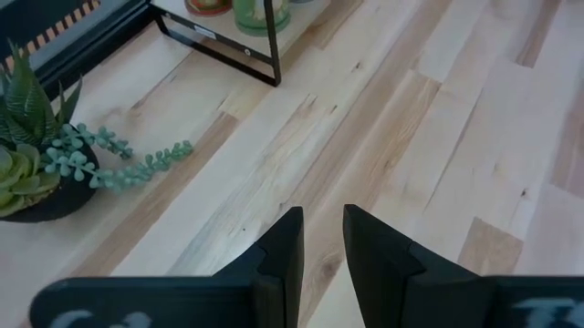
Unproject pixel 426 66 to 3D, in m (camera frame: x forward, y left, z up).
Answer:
(0.378, -0.170, 0.130)

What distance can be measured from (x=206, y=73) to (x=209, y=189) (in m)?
0.17

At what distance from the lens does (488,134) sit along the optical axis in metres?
0.33

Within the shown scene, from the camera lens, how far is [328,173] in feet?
1.03

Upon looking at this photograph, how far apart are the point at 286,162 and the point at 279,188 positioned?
0.100ft

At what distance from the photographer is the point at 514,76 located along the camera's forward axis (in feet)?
1.20

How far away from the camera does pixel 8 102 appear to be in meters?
0.23

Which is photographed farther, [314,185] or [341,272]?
[314,185]

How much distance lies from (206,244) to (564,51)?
501mm

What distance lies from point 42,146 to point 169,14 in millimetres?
226

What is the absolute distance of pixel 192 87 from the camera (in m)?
0.37

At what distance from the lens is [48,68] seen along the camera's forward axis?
0.36 m

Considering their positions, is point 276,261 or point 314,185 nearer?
point 276,261

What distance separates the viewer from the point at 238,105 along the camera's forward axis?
14.13 inches

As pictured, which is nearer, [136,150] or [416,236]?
[416,236]

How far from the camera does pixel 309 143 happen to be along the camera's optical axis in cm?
33.1

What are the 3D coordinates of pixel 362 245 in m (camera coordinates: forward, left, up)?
(0.081, -0.019, -0.022)

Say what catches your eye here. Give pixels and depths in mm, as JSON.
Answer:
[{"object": "table", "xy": [151, 214], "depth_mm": 299}]
